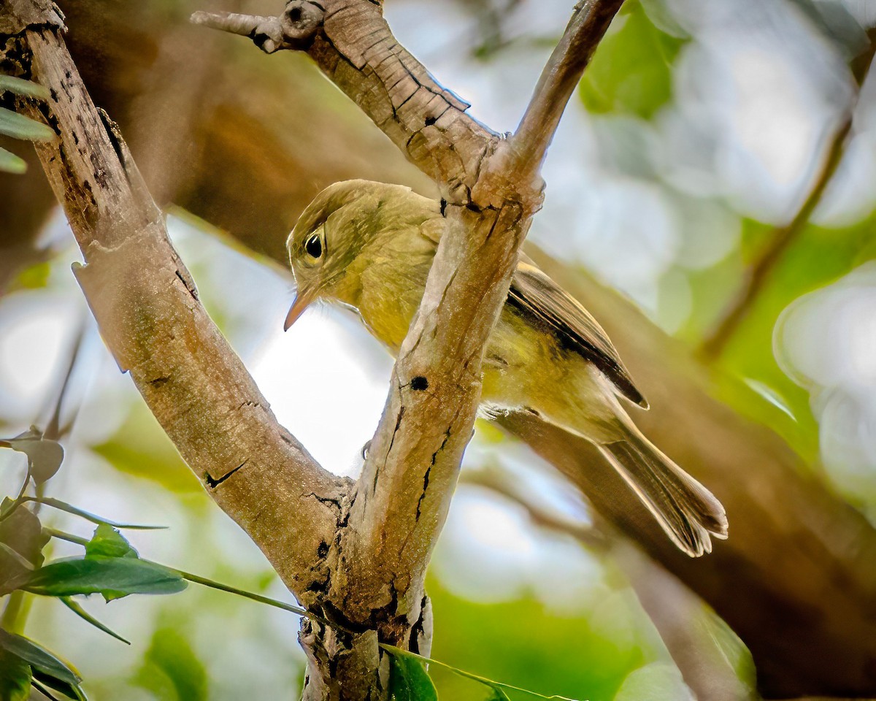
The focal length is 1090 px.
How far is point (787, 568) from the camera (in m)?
0.276
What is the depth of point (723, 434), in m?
0.281
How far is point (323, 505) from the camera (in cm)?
21.4
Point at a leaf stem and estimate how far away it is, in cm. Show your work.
Position in the image: (242, 593)
Edge pixels: (162, 565), (323, 621)
Apparent size = sqrt((323 - 162)**2 + (621 - 565)**2) = 170 px
Physical size ~ 3.2 cm
Distance from the camera = focal length * physical size / apparent size = 1090 * 3.2 / 170 = 20.5 cm
